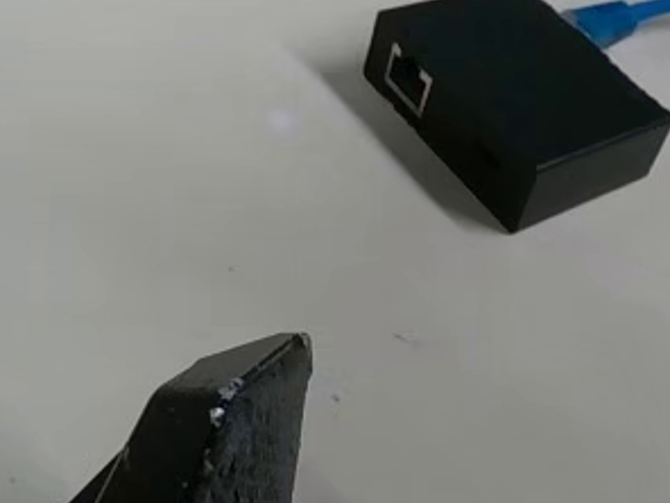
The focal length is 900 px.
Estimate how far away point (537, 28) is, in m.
0.210
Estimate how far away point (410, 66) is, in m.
0.196
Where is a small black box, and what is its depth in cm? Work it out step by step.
Position in the image: (526, 109)
Edge pixels: (431, 2), (607, 191)
Apparent size = √((607 − 431)² + (191 − 2)²) = 258 px
Real size ≈ 5.9 cm
Distance = focal length × real size ÷ apparent size = 900 × 5.9 ÷ 258 = 20.6 cm
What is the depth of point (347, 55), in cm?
21.4
